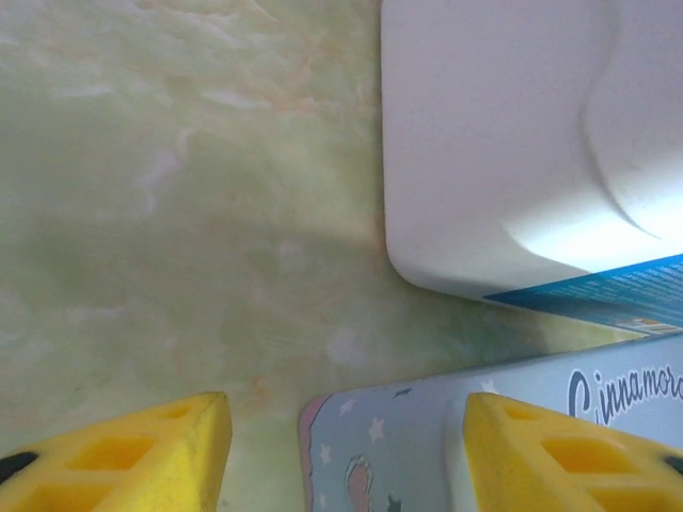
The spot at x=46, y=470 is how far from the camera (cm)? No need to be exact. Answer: Around 6 centimeters.
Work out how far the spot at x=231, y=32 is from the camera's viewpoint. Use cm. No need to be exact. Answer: Around 19 centimeters.
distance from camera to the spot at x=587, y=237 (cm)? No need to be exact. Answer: Around 13 centimeters.
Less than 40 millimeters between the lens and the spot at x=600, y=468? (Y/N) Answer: N.
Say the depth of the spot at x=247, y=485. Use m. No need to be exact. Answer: Around 0.14 meters.
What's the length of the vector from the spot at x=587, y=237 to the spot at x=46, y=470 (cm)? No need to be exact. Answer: Around 14 centimeters.
